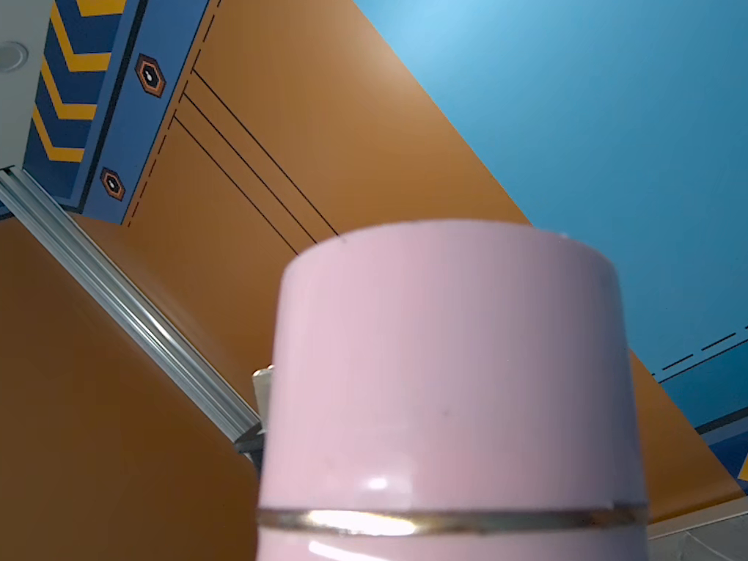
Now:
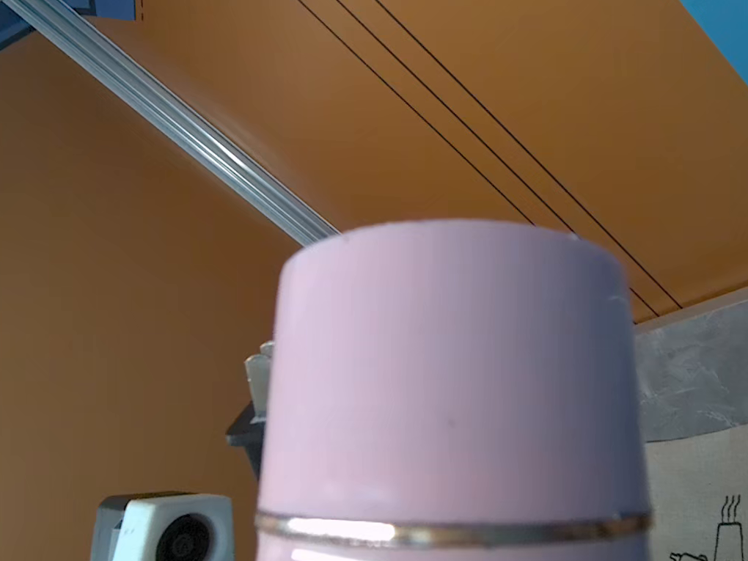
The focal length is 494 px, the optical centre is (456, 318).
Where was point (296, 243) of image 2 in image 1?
[227, 440]
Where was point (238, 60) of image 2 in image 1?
[213, 273]
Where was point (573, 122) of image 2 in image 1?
hidden
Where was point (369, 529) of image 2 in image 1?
moved
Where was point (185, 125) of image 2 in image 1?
[140, 317]
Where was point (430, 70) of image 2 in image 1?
hidden
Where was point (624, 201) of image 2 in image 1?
hidden
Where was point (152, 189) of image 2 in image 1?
[89, 374]
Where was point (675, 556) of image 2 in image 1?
out of view
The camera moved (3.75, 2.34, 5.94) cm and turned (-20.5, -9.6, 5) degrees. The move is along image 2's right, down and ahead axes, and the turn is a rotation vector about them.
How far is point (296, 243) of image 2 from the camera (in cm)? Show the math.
In image 1: (227, 440)
Lens distortion: small, but non-square pixels can throw off triangulation
Depth ≈ 84.6 cm
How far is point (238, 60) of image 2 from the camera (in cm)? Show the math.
In image 1: (213, 273)
Lens distortion: small, but non-square pixels can throw off triangulation
Depth ≈ 65.4 cm
